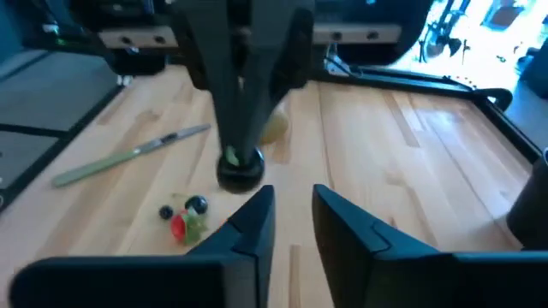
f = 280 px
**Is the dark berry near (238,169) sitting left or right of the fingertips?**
Left.

